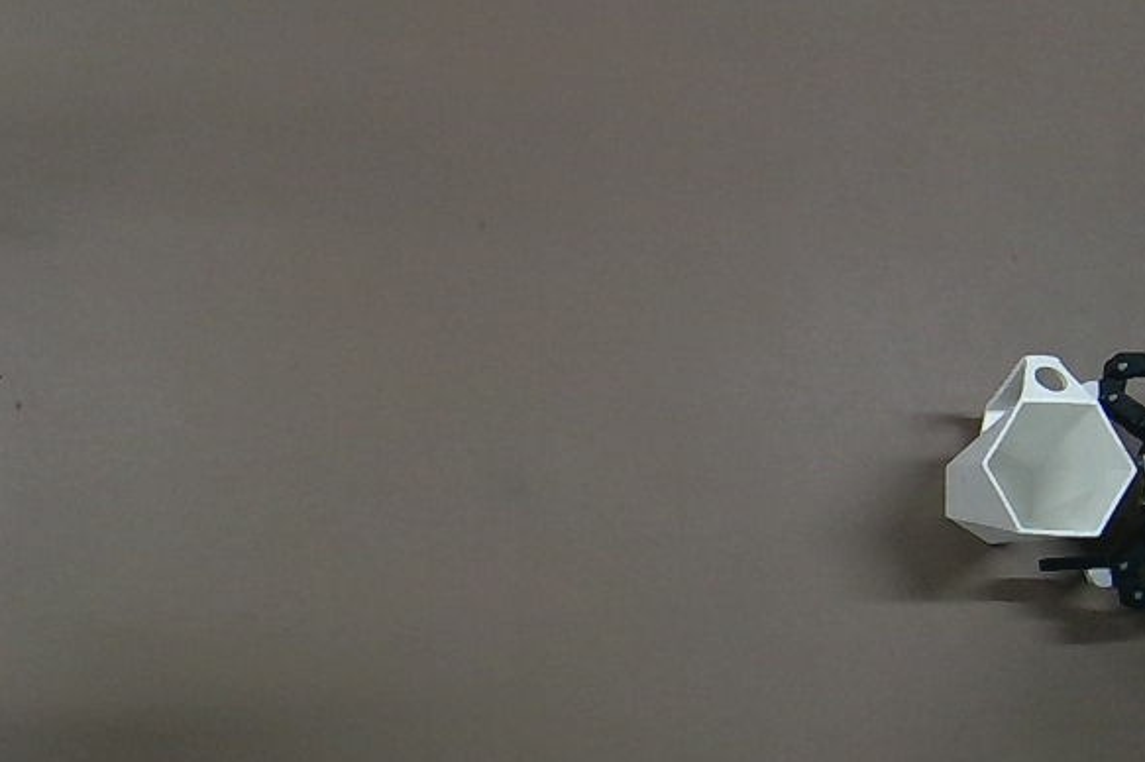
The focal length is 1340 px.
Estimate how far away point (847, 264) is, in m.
0.873
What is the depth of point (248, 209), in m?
0.872
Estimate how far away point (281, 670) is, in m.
0.845
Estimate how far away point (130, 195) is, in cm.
87.5
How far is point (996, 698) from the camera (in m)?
0.846
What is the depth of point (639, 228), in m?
0.874
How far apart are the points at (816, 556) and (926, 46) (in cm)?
34.8
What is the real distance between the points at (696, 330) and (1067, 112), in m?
0.286
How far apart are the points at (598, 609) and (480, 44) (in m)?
0.381
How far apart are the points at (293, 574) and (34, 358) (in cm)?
22.1
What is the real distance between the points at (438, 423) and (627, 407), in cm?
12.1
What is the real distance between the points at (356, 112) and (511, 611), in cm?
34.3
